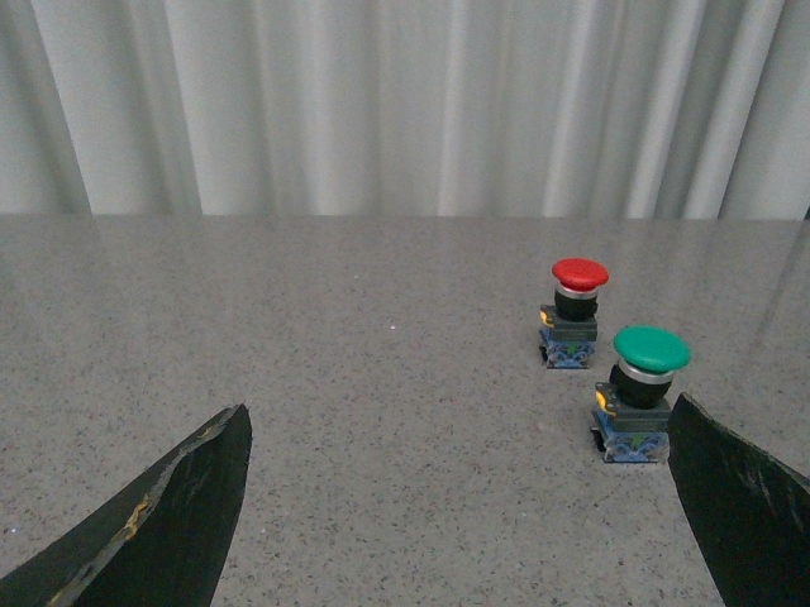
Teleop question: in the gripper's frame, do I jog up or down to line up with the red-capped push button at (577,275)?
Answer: down
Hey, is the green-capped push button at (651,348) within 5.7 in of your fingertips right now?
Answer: no
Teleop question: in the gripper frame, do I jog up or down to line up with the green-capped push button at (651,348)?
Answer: down
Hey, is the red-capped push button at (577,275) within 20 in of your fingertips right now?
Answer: yes
